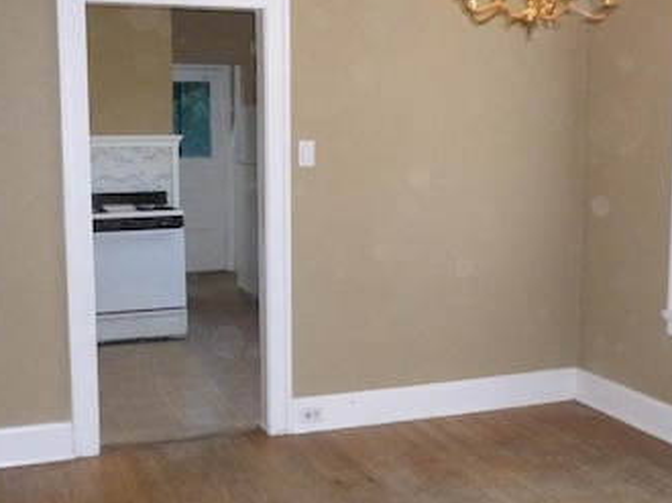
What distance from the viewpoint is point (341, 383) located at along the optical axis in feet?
16.3

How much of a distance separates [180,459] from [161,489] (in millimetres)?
372

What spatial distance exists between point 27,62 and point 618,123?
9.57ft

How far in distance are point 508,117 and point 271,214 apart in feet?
4.59

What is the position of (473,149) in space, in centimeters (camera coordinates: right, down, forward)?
(72, -54, 510)

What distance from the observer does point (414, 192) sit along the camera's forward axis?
501 cm

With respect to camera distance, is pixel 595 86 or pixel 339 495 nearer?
pixel 339 495

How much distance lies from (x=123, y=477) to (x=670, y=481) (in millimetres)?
2420

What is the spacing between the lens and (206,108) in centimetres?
983

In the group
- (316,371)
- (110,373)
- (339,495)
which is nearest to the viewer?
(339,495)

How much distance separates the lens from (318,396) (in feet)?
16.2

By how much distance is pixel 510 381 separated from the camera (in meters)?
5.33

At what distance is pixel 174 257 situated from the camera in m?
6.94

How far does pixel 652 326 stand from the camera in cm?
486

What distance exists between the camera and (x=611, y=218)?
16.8 ft

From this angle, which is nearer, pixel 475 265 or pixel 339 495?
pixel 339 495

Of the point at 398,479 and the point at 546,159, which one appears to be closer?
the point at 398,479

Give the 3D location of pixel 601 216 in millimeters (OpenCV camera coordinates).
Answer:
(1437, -187, 5216)

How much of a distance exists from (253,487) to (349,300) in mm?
1155

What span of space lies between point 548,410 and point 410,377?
819 mm

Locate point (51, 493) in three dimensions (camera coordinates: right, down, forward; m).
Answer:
(-1.20, 1.03, 4.15)

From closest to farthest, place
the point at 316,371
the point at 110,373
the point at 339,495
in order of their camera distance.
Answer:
the point at 339,495 → the point at 316,371 → the point at 110,373

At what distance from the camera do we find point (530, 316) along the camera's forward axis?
5.34 meters
